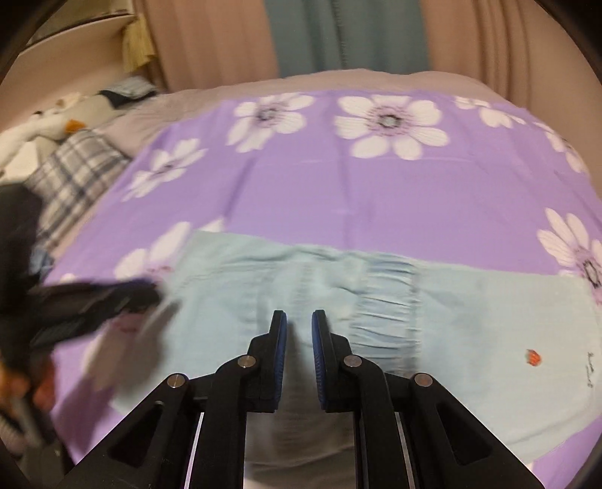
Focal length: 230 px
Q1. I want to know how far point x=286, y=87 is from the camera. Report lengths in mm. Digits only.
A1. 763

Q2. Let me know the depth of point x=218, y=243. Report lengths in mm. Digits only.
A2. 201

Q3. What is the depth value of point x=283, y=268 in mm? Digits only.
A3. 171

